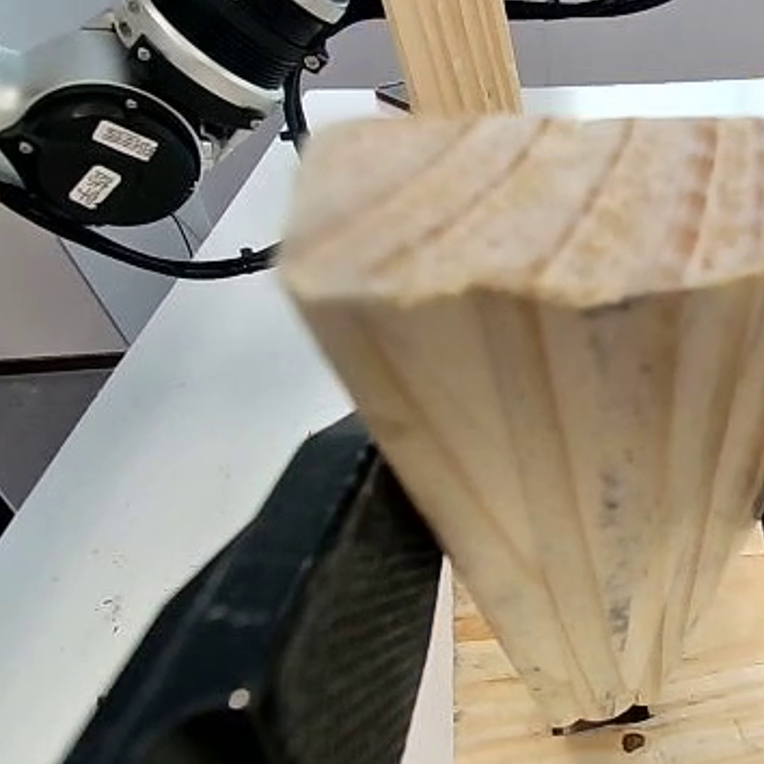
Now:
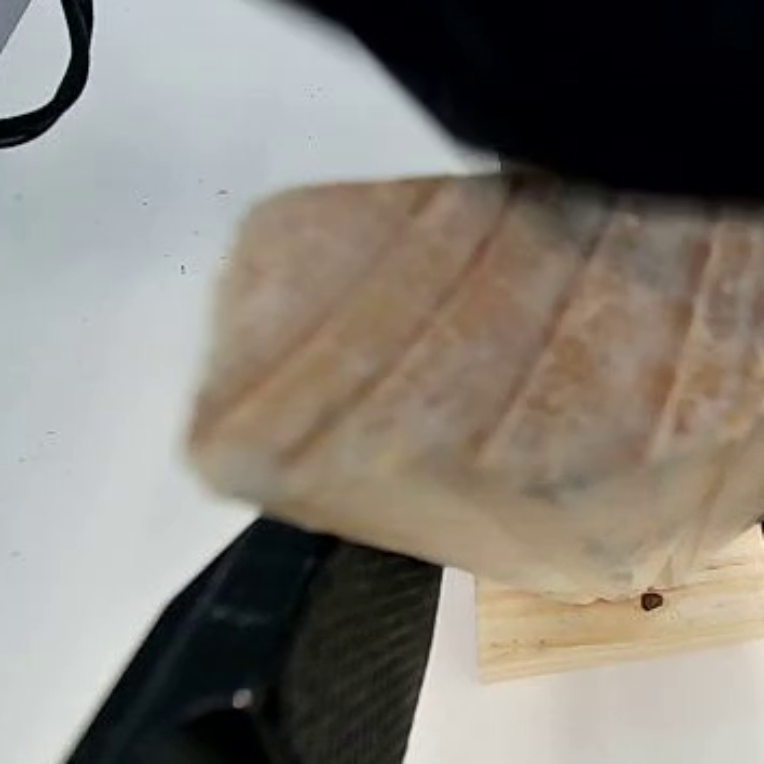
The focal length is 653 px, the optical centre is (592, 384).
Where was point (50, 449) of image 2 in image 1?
hidden
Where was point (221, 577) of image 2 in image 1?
on the gripper
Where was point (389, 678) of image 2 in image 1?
on the gripper
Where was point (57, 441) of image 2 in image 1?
hidden
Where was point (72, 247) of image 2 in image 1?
[222, 420]
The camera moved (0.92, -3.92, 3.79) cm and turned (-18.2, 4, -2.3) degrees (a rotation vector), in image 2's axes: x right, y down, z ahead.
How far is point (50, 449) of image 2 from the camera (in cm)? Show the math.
Same point in image 1: hidden, so can't triangulate
Depth ≈ 25.6 cm
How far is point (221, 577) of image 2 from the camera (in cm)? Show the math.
Same point in image 1: it moves with the camera, so can't triangulate
Depth ≈ 6.2 cm
